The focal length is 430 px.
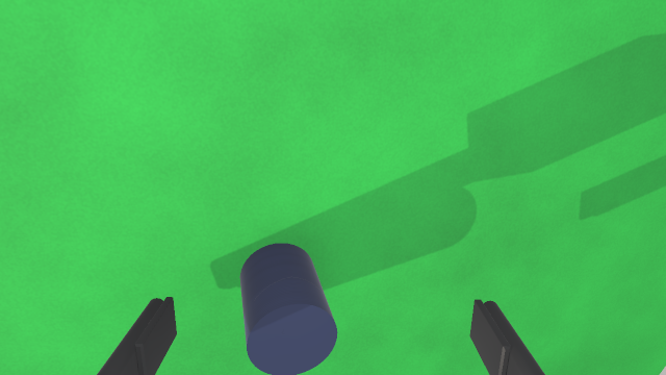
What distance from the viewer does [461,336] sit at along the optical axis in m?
0.17

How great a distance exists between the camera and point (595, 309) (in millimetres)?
178

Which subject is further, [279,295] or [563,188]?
[563,188]

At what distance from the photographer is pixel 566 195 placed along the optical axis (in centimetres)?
14.9

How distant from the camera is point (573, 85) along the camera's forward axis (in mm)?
132

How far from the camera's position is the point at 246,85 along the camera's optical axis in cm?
10.8

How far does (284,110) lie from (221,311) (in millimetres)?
66

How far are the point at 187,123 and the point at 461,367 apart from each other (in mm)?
140

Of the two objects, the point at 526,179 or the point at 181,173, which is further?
the point at 526,179

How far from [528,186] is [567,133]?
0.068 ft

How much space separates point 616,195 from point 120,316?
17.0 cm

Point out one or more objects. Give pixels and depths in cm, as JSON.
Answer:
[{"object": "cylinder", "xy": [285, 311], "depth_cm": 10.3}]

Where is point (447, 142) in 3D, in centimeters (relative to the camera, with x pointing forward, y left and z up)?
(12.9, -3.4, 1.4)

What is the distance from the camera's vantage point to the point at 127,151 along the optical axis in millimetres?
107

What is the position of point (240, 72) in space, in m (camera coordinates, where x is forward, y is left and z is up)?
(0.106, 0.023, 0.028)

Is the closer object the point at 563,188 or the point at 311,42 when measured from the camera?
the point at 311,42

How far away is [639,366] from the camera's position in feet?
0.67

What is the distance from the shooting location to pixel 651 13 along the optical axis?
12.8 cm
